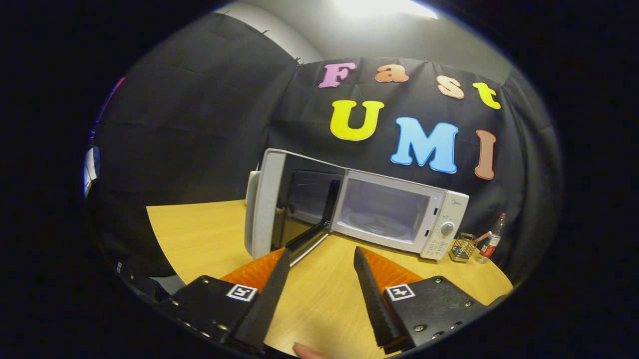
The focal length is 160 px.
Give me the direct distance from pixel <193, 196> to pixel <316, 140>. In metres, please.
0.768
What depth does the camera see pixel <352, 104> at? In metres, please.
0.829
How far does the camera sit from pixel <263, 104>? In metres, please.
0.901
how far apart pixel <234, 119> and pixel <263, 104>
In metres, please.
0.252
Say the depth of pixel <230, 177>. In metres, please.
0.850
